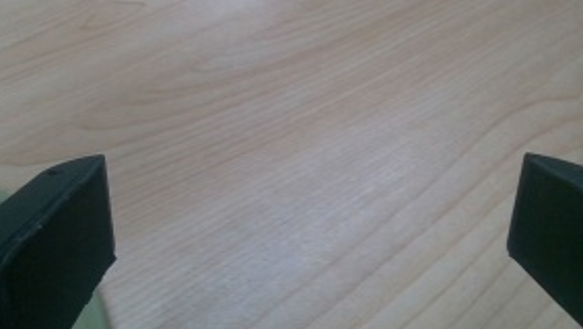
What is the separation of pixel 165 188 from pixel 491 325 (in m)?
0.124

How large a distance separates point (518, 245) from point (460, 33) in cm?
15.5

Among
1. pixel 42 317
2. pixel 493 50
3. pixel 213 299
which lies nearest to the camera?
pixel 42 317

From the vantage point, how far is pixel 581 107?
0.211 m

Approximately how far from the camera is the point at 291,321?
5.87 inches

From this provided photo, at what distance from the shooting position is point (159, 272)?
0.496 ft

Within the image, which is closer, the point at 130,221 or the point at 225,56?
the point at 130,221

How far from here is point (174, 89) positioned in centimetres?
18.9

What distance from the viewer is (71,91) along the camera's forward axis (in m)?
0.182

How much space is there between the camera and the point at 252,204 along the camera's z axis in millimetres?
168

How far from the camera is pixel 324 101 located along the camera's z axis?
0.195 m

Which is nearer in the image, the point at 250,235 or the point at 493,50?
the point at 250,235

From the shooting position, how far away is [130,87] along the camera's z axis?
0.187m

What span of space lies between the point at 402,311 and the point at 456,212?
0.045 metres

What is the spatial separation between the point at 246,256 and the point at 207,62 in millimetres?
91

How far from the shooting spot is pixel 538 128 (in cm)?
20.2

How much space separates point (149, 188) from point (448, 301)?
0.374 ft

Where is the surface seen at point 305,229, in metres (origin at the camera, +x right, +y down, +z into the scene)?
(0.005, 0.024, 0.165)

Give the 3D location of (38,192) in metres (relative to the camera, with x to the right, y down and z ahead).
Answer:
(-0.043, 0.005, 0.073)

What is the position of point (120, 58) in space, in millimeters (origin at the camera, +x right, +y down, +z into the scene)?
(-77, -48, 194)

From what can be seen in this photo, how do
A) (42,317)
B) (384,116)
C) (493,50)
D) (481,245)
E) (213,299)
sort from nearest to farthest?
1. (42,317)
2. (213,299)
3. (481,245)
4. (384,116)
5. (493,50)

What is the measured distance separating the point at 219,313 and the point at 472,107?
0.458 ft
